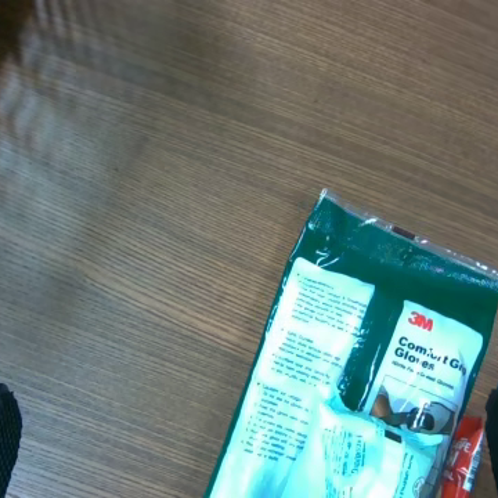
Q1. Figure out whether the package at (x=381, y=323) lies left or right of the hand.
A1. right

Q2. Give the along-axis distance from the fingertip plane to the package at (x=381, y=323). (Unit: cm)
A2. about 15.2 cm

